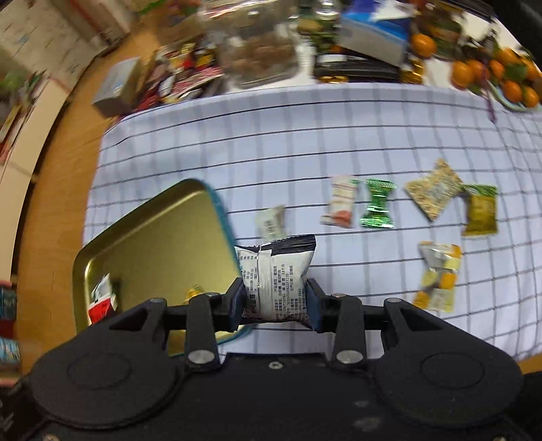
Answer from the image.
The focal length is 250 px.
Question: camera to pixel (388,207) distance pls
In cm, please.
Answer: 27.3 cm

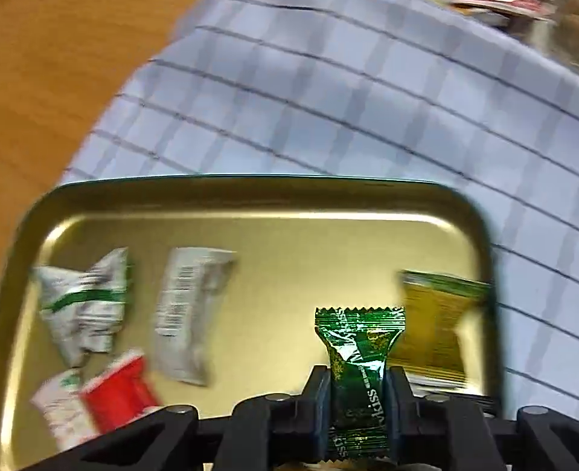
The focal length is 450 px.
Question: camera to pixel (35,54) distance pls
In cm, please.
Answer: 92.0 cm

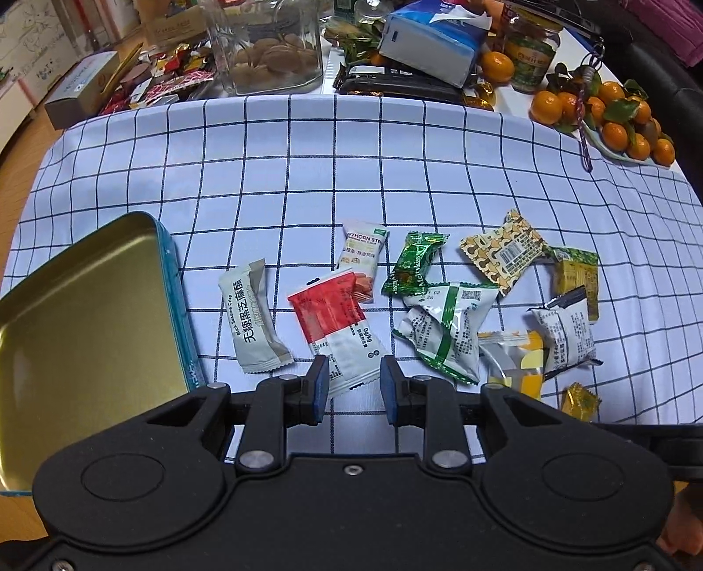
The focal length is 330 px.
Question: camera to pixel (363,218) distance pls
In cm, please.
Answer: 26.1 cm

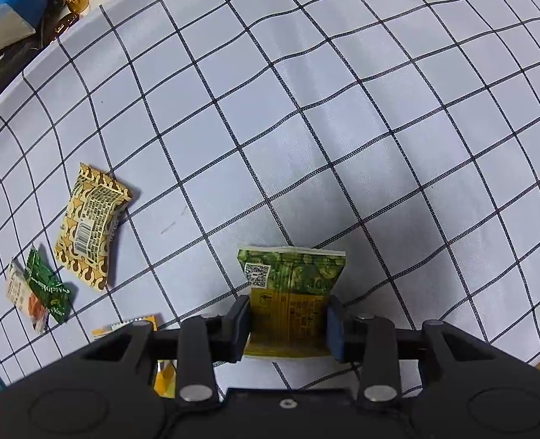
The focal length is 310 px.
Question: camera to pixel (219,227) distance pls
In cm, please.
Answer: 17.8 cm

